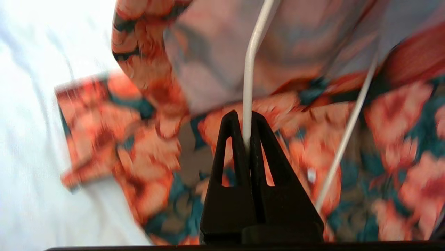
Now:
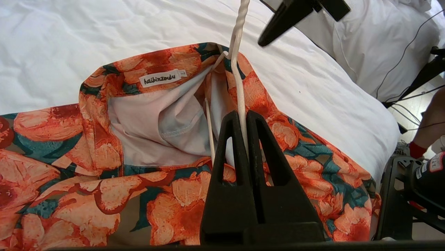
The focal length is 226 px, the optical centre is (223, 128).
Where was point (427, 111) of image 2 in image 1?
out of view
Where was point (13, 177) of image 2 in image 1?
[113, 125]
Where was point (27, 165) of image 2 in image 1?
[121, 116]
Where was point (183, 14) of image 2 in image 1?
out of view
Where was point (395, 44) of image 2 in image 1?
out of view
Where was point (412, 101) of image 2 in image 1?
out of view
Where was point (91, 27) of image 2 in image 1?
out of view
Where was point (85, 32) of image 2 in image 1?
out of view
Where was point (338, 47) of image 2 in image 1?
out of view
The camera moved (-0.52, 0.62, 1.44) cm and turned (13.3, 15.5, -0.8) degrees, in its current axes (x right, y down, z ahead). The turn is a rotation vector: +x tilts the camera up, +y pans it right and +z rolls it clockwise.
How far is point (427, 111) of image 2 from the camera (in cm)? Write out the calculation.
Match in image 1: out of view, so can't triangulate
Depth by eye ≈ 125.0 cm
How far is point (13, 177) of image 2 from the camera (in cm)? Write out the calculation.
Match in image 1: (113, 125)
Lens distortion: small
With the camera's turn undone = (113, 125) rotated by (-13.3, -15.5, 0.8) degrees = (18, 181)
Shift in x = 18 - 13 = 5 px, too small to triangulate
Depth by eye ≈ 23.2 cm
